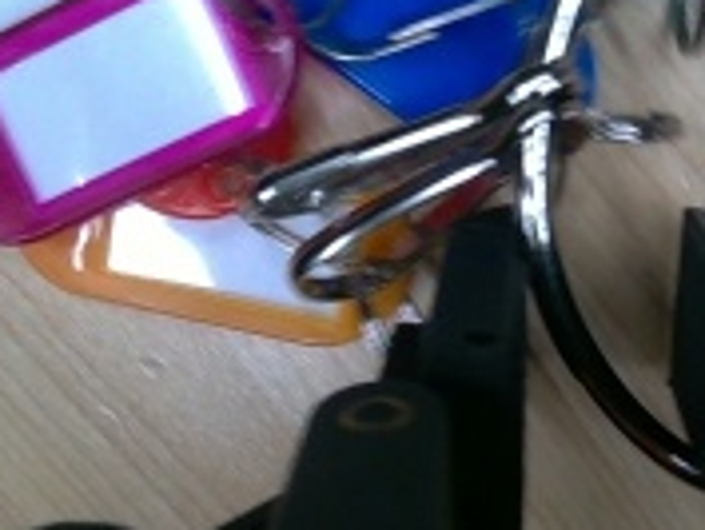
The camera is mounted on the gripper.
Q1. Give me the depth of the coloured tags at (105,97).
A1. 10 centimetres.

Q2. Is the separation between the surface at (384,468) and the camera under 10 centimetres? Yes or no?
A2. Yes.

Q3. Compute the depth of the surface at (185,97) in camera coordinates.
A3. 10 centimetres.

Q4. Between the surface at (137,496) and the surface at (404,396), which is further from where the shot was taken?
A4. The surface at (137,496).

